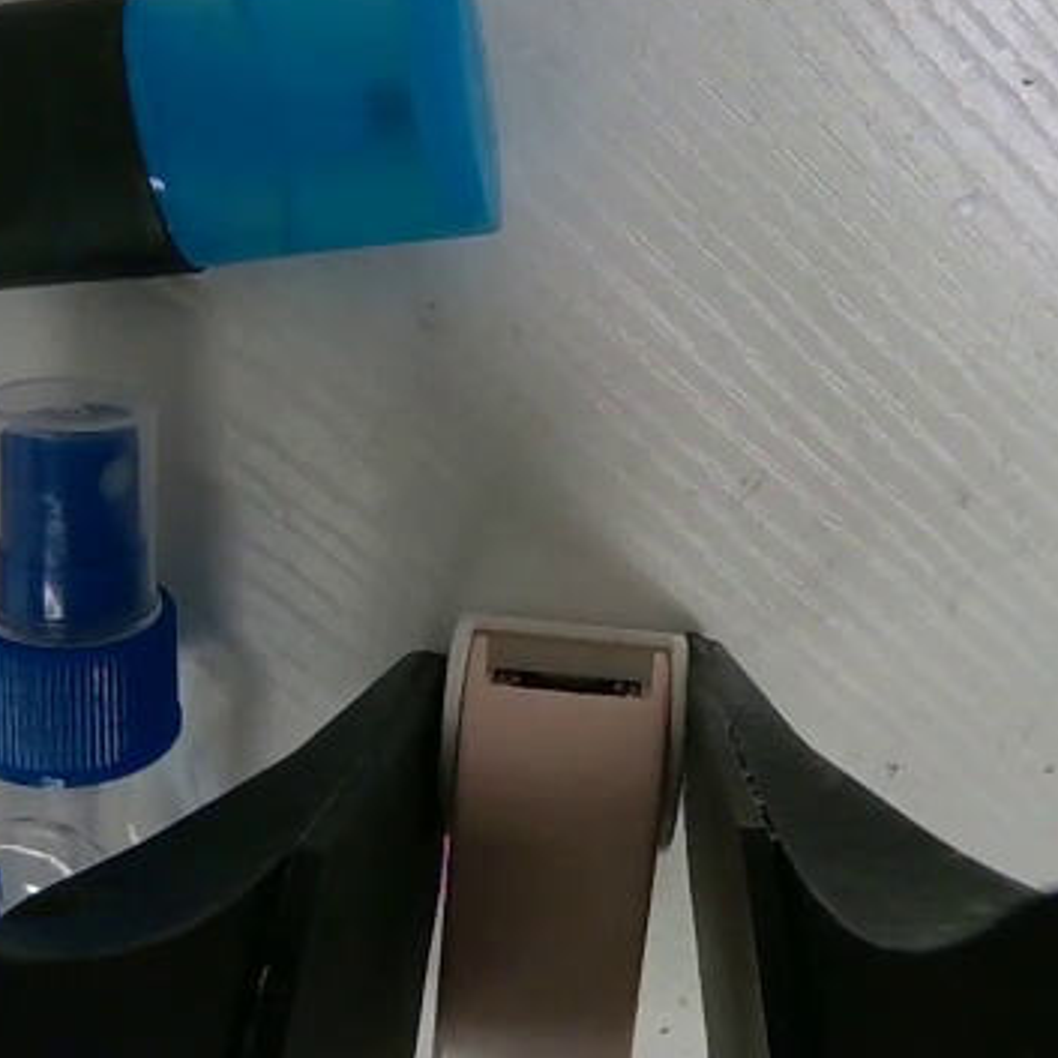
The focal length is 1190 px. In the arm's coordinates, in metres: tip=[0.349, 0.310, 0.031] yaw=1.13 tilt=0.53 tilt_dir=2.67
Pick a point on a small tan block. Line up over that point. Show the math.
Small tan block: at (552, 945)
Spot straight below the gripper: (566, 671)
Gap right in the picture ≈ -0.001 m
Gap up in the picture ≈ -0.016 m
Picture right, in the arm's axes = (cos(yaw), sin(yaw)) = (cos(1.13), sin(1.13)) = (0.427, 0.904)
Picture up, in the arm's axes = (-sin(yaw), cos(yaw)) = (-0.904, 0.427)
Move = gap right × picture right + gap up × picture up = -0.001 × (0.427, 0.904) + (-0.016) × (-0.904, 0.427) = (0.014, -0.008) m
Target = tip + move = (0.349, 0.310) + (0.014, -0.008) = (0.363, 0.302) m
Length of the move = √(0.014² + (-0.008)²) = 0.016 m
Lined up already (within 0.02 m)? 0.016 < 0.02, so yes
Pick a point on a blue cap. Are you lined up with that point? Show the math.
Blue cap: at (310, 115)
Spot straight below the gripper: (566, 671)
Gap right in the picture ≈ -0.022 m
Gap up in the picture ≈ 0.067 m
Picture right, in the arm's axes = (cos(yaw), sin(yaw)) = (cos(1.13), sin(1.13)) = (0.427, 0.904)
Picture up, in the arm's axes = (-sin(yaw), cos(yaw)) = (-0.904, 0.427)
Move = gap right × picture right + gap up × picture up = -0.022 × (0.427, 0.904) + 0.067 × (-0.904, 0.427) = (-0.070, 0.009) m
Target = tip + move = (0.349, 0.310) + (-0.070, 0.009) = (0.279, 0.319) m
Length of the move = √((-0.070)² + 0.009²) = 0.071 m
Lined up (within 0.02 m)? 0.071 ≥ 0.02, so no
